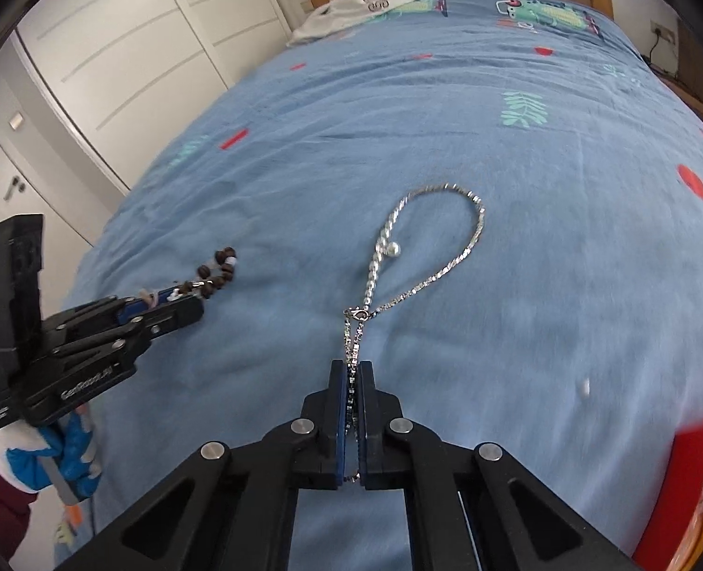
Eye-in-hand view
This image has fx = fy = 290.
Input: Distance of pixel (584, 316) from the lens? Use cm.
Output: About 10.3 centimetres.
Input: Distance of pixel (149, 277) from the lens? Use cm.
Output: About 23.6 centimetres.
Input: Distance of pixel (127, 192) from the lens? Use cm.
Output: About 82.3 centimetres.
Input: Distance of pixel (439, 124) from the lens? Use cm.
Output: About 21.2 centimetres.
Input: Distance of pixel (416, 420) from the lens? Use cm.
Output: About 10.7 centimetres.
